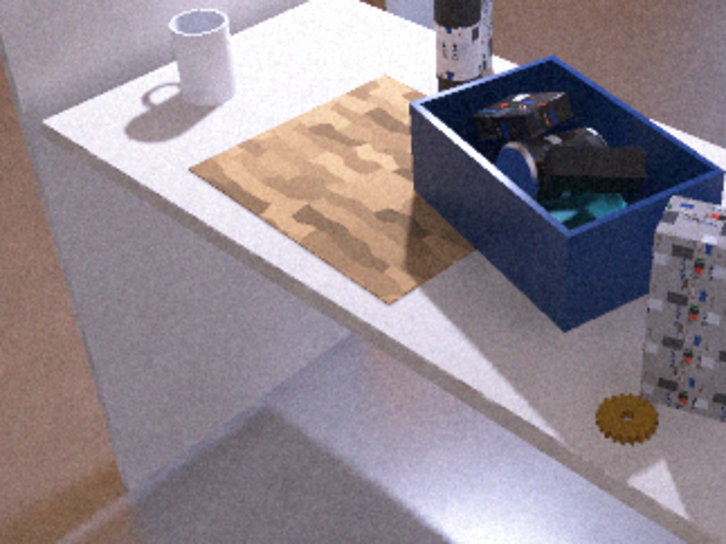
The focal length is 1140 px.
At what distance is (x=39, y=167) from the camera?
1.584 m

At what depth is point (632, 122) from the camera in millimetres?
1225

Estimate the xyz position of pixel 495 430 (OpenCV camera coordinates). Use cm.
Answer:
(23.3, 27.8, 201.6)

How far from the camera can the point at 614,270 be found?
1120mm

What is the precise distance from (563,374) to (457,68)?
51.2cm

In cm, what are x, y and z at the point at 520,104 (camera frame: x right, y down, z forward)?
(17.3, -18.4, 124.0)

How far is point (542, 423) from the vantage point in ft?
3.430

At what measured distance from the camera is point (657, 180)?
1.223 meters

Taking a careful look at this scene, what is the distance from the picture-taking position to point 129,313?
71.42 inches

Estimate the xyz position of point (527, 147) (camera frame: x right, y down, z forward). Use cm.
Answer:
(17.2, -13.1, 118.5)

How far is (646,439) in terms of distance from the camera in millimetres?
1019

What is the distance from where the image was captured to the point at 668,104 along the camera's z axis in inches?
110.95

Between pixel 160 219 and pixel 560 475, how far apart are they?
0.780 meters

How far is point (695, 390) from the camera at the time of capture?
1018mm
